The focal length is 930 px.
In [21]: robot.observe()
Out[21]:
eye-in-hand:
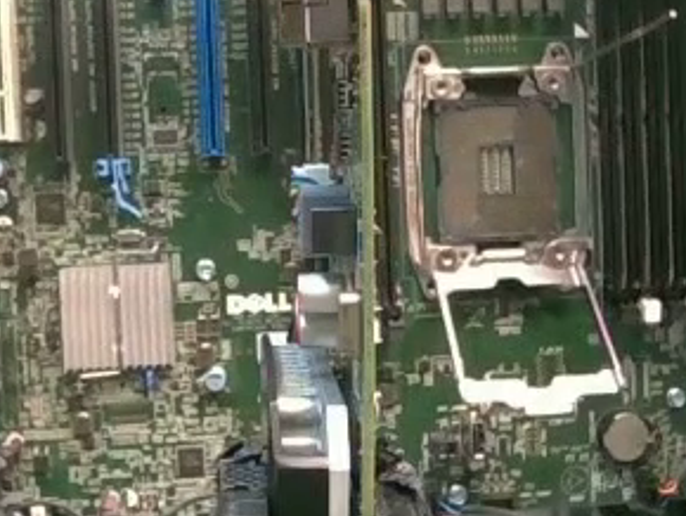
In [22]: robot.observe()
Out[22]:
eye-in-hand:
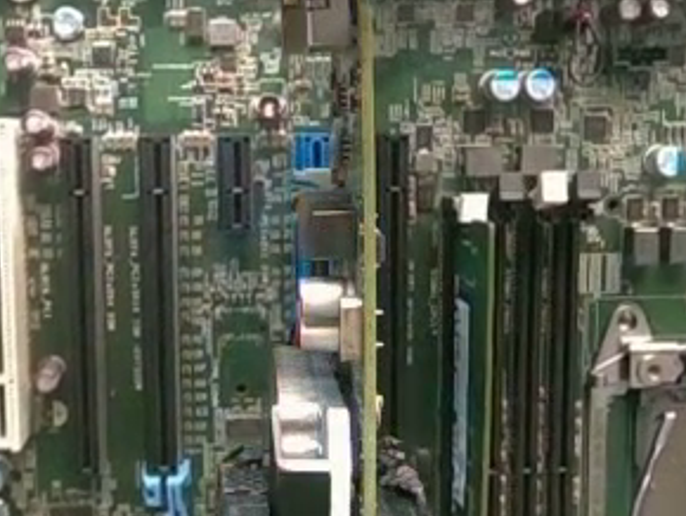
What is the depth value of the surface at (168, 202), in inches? 9.5 in
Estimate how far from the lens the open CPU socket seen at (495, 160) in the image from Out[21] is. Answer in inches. 15.3 in
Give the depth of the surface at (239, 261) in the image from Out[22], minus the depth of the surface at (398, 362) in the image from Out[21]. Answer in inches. -5.5 in
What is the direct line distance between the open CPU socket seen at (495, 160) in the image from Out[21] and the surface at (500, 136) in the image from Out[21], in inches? 0.4 in
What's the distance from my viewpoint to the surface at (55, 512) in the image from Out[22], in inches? 10.0 in
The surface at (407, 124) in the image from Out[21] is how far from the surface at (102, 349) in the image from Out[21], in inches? 6.0 in
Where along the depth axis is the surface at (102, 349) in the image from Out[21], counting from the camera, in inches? 14.5 in
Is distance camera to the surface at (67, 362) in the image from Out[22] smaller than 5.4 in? no
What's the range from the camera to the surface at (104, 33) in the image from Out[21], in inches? 14.3 in
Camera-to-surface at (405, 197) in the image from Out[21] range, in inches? 15.1 in
